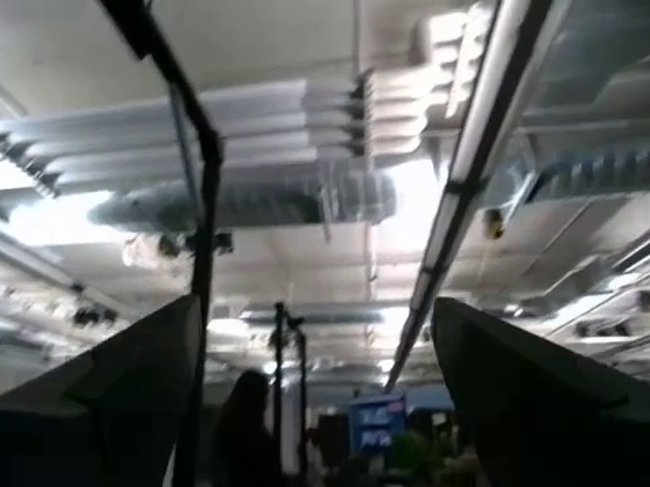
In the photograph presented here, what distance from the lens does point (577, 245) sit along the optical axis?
3950 millimetres

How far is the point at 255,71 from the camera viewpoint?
6.586ft

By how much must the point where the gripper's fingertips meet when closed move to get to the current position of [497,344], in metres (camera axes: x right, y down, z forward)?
(0.032, 0.001, -0.027)

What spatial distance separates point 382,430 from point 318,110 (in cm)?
236.6

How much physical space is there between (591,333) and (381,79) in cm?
516.3

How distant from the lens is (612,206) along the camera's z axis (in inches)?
134.91

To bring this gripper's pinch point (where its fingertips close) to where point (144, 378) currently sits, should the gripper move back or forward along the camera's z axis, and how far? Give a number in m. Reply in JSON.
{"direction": "back", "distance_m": 0.040}

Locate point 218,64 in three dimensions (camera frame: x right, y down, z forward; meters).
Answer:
(-0.487, -0.819, 1.955)

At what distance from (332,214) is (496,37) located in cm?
138.3

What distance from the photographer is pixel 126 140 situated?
1996 mm

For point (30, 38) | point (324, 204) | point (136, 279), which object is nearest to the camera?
point (30, 38)

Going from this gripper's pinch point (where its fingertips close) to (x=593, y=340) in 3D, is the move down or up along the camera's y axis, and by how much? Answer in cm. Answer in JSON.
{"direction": "down", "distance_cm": 117.5}

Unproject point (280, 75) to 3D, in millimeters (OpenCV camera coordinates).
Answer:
(-211, -791, 2044)

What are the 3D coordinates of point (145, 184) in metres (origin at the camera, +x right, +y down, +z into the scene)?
(-0.979, -0.321, 2.303)

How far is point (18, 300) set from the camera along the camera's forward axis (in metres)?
4.242

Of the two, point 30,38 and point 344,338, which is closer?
point 30,38

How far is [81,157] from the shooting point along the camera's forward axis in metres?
2.106

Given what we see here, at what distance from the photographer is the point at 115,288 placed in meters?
4.082

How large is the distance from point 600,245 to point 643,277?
835mm

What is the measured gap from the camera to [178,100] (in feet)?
2.141

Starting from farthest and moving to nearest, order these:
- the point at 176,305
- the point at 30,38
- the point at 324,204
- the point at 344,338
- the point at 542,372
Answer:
the point at 344,338, the point at 324,204, the point at 30,38, the point at 176,305, the point at 542,372

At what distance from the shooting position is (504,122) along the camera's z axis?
192.2 centimetres

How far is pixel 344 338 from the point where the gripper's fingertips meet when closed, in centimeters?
514.2

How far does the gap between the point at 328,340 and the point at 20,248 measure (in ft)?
10.771

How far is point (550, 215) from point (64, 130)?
10.920ft

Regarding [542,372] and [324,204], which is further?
[324,204]

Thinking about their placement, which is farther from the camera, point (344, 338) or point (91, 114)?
point (344, 338)
